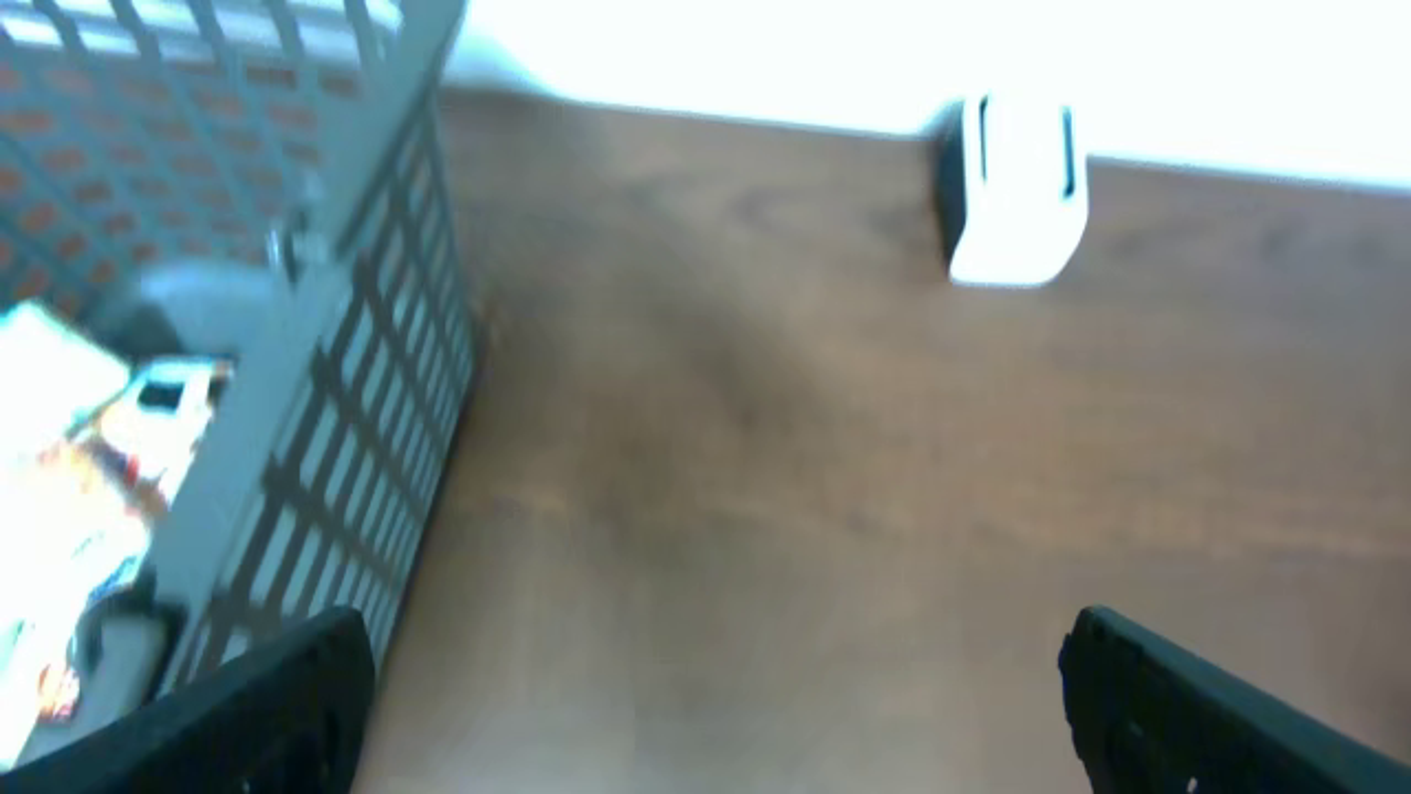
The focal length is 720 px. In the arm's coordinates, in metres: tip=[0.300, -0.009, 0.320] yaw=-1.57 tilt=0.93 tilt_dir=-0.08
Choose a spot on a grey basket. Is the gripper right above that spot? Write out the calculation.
Grey basket: pixel (217, 122)
Spot straight below the gripper: (636, 733)
Gap right in the picture ≈ -0.225 m
Gap up in the picture ≈ 0.264 m
Picture right, in the arm's axes = (cos(yaw), sin(yaw)) = (cos(-1.57), sin(-1.57)) = (0.001, -1.000)
Picture up, in the arm's axes = (-sin(yaw), cos(yaw)) = (1.000, 0.001)
Move = gap right × picture right + gap up × picture up = -0.225 × (0.001, -1.000) + 0.264 × (1.000, 0.001) = (0.264, 0.225) m
Target = tip + move = (0.300, -0.009) + (0.264, 0.225) = (0.564, 0.216) m
Length of the move = √(0.264² + 0.225²) = 0.347 m
Lined up (within 0.02 m)? 0.347 ≥ 0.02, so no
